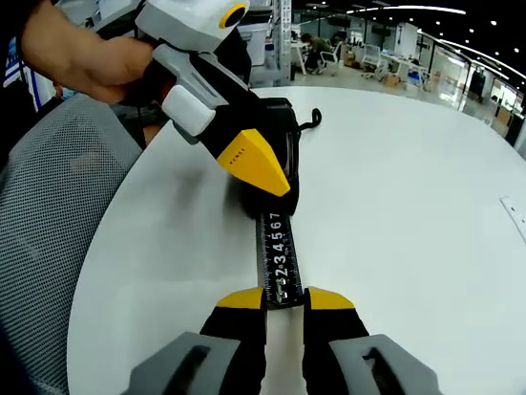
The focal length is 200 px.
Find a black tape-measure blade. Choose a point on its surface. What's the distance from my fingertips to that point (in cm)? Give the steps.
Where the fingertips would meet: at (292, 281), depth ≈ 12.5 cm
Black tape-measure blade: at (276, 241), depth ≈ 14.0 cm
Ahead = object depth - fingertip depth = 14.0 - 12.5 = 1.5 cm
Right of the fingertips ≈ -1.1 cm
Down from the fingertips ≈ -2.4 cm
Total distance = sqrt(ahead^2 + right^2 + down^2) = sqrt(1.5^2 + (-1.1)^2 + (-2.4)^2) = 3.0 cm
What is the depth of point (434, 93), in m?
3.46
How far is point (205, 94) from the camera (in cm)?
10.6
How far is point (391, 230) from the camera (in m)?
0.17
